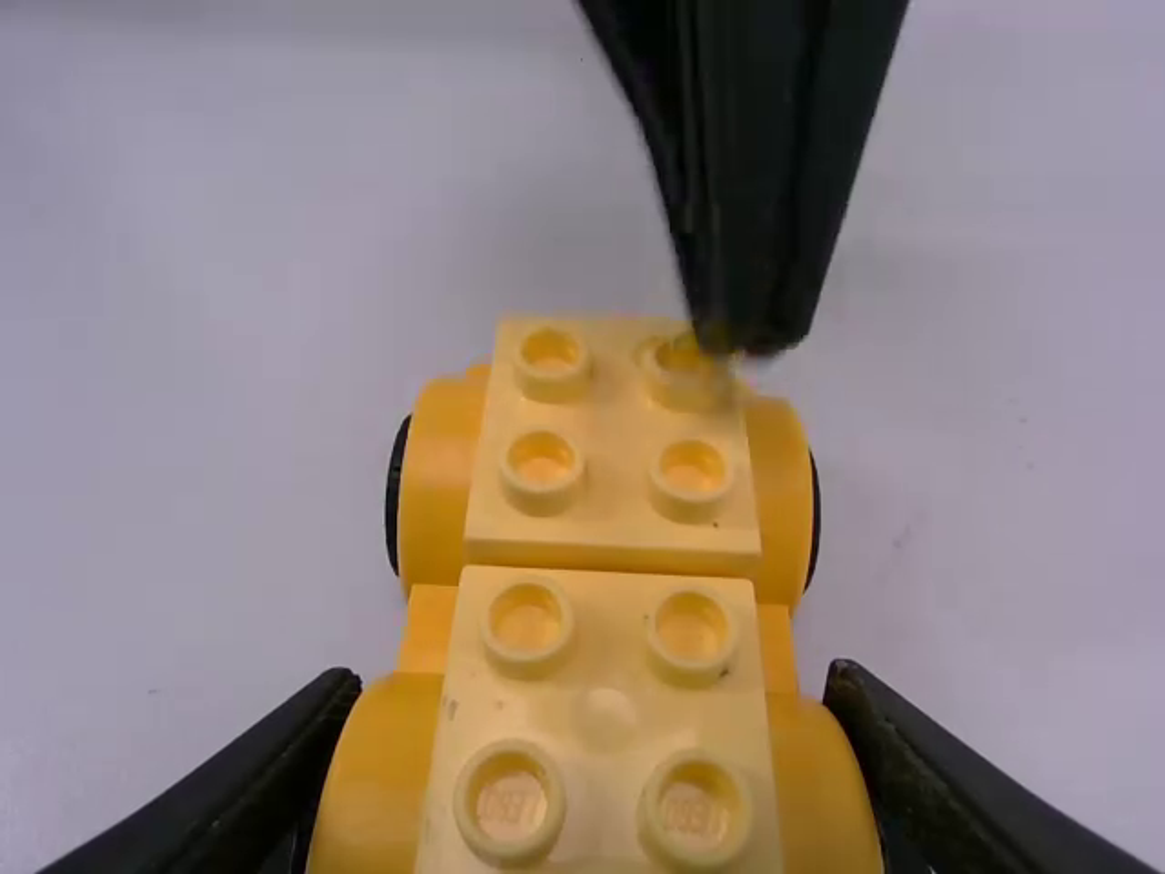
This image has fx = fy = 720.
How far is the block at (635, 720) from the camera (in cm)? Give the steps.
Physical size ≈ 3.1 cm
Endpoints: (439, 720), (765, 720)
Size in the image = 765 - 439 = 326 px
Distance from the camera = focal length · physical size / size in the image = 720 · 3.1 / 326 = 6.8 cm
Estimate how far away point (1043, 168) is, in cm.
20.6
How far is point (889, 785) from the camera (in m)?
0.07
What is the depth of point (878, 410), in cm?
14.7
